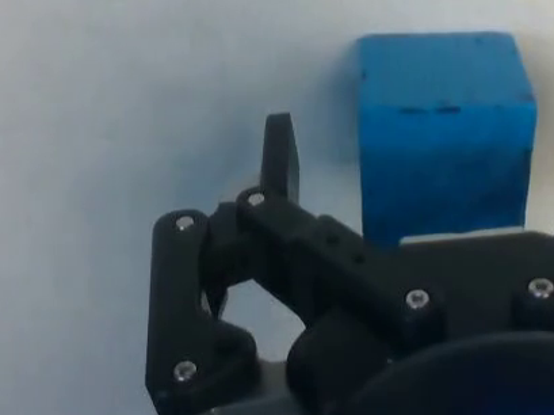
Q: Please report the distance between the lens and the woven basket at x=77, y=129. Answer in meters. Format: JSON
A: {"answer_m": null}
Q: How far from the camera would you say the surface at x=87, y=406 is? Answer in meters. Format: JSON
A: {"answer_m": 0.380}
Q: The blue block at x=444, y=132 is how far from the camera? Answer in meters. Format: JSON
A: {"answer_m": 0.216}
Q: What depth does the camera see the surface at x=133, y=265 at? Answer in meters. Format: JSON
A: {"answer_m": 0.332}
